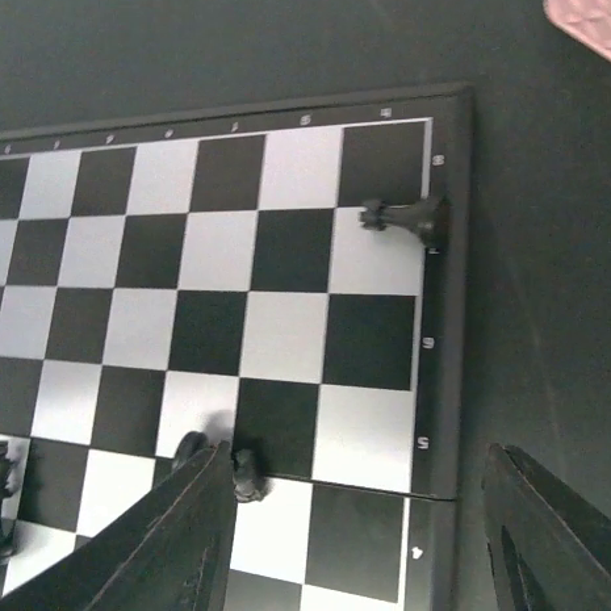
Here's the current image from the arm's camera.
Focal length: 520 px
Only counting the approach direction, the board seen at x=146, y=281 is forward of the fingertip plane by 12 centimetres.
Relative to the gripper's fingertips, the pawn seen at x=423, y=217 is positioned 2 centimetres to the right, 2 centimetres up and 8 centimetres forward.
